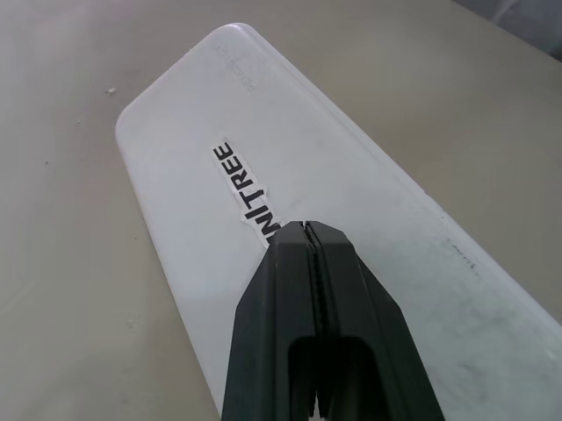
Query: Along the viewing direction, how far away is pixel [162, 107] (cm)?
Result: 15.6
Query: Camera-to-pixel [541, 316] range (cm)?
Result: 7.9
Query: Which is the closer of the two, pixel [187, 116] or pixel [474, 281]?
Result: pixel [474, 281]
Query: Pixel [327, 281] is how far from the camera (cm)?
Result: 6.7
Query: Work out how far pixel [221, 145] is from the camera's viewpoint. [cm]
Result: 13.1
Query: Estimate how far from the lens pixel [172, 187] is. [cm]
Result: 13.7
